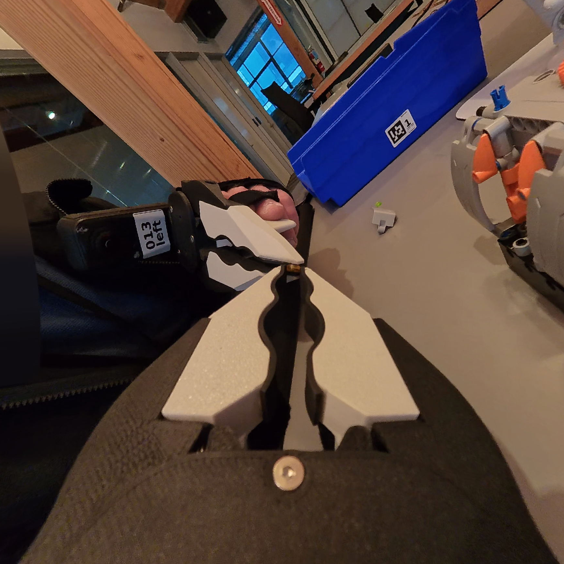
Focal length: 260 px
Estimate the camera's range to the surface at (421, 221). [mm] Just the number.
264
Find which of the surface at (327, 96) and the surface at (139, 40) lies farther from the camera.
surface at (327, 96)
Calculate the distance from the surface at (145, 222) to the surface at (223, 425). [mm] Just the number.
219
